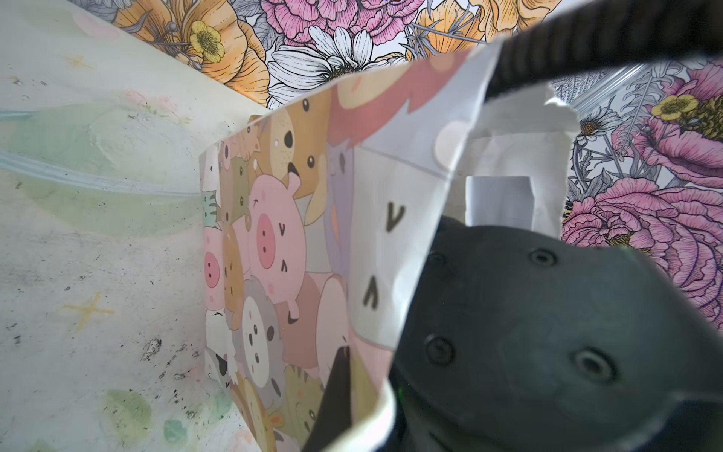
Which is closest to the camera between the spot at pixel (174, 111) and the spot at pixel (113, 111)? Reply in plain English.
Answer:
Should be the spot at pixel (113, 111).
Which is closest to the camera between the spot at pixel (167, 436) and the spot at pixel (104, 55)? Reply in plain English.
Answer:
Should be the spot at pixel (167, 436).
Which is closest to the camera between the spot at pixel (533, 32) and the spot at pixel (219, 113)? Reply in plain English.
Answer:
Should be the spot at pixel (533, 32).
